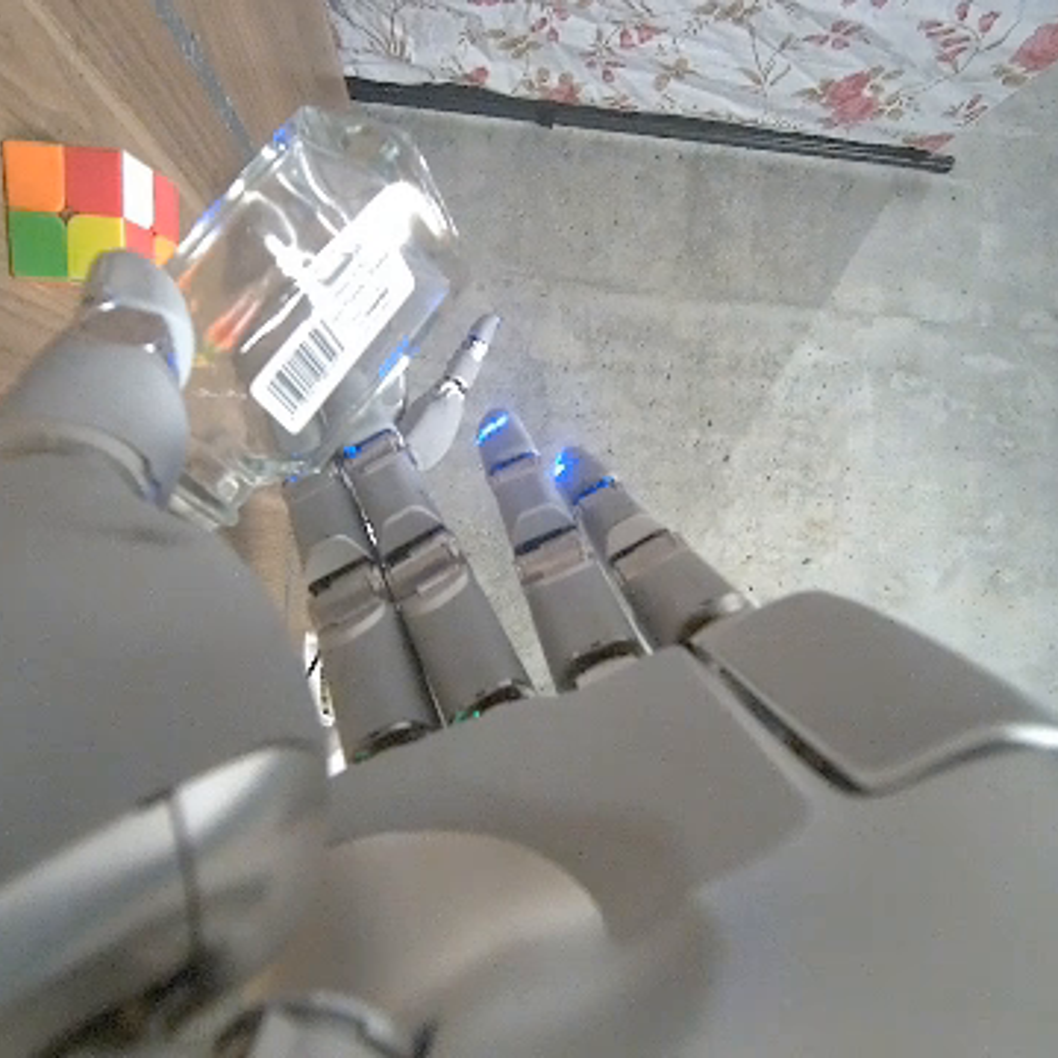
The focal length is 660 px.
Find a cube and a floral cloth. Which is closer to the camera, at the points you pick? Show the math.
Cube: at (89, 201), depth ≈ 27.0 cm
Floral cloth: at (886, 72), depth ≈ 79.2 cm
Compare the depths: 27.0 < 79.2
Closer: cube
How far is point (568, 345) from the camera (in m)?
0.985
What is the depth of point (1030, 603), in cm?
101.8
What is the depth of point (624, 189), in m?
0.987
